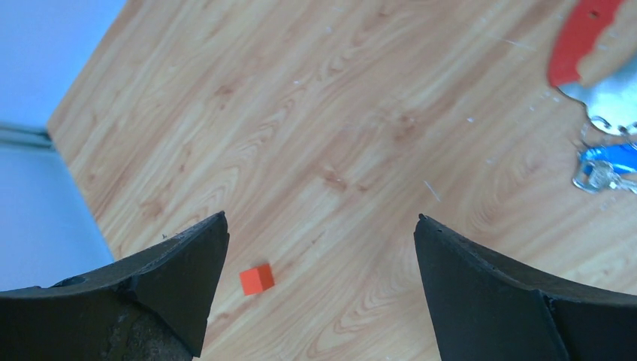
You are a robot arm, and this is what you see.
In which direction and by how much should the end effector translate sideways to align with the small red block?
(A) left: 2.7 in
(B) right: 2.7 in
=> A
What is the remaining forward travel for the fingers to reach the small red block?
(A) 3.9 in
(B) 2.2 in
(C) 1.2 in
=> B
